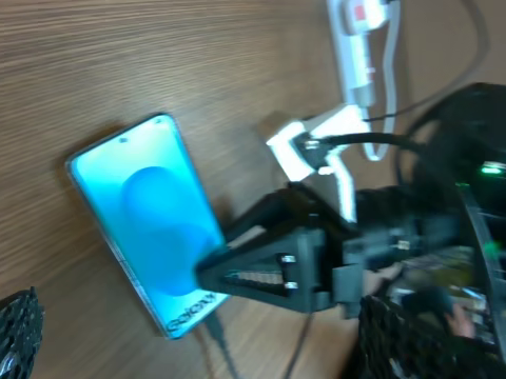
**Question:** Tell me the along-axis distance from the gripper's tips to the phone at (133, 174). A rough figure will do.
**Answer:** Still 0.11 m.

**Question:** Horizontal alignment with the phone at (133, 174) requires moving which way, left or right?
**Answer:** Left, as far as I can tell.

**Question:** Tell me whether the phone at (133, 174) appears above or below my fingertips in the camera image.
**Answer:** The phone at (133, 174) appears above the fingertips in the camera image.

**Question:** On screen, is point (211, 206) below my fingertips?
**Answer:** No.

